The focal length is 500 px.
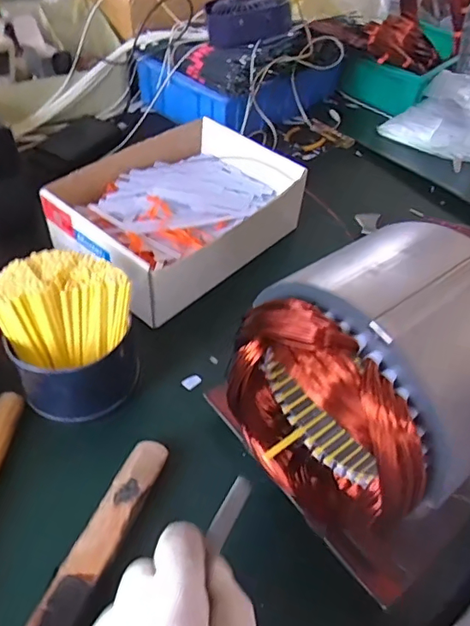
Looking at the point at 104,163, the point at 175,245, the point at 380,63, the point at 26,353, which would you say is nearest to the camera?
the point at 26,353

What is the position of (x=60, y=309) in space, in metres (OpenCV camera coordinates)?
(-0.136, -0.003, 0.390)

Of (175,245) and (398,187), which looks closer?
(175,245)

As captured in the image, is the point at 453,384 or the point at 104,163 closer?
the point at 453,384

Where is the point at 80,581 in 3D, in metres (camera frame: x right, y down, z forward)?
(-0.099, 0.173, 0.323)

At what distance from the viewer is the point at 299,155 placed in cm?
75.2

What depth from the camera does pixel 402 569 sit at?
1.122 ft

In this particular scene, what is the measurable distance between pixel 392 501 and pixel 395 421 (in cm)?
4.2

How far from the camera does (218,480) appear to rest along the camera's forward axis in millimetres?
422

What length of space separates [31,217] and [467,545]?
526 mm

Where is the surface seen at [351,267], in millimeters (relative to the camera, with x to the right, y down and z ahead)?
(76, -30, 324)

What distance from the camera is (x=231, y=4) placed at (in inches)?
27.04

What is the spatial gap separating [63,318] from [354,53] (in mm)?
647

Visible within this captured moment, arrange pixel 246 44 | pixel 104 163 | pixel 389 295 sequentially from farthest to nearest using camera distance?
pixel 246 44, pixel 104 163, pixel 389 295

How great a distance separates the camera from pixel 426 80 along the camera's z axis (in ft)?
2.602

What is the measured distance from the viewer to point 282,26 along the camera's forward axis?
68.1 centimetres

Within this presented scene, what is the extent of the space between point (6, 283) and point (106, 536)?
201 millimetres

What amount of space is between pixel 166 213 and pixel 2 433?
0.884 ft

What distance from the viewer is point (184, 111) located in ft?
2.429

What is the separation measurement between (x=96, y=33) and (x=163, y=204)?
42.3 centimetres

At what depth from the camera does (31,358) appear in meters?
0.392

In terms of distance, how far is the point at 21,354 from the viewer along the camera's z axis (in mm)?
390

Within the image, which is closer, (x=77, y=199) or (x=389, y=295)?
(x=389, y=295)
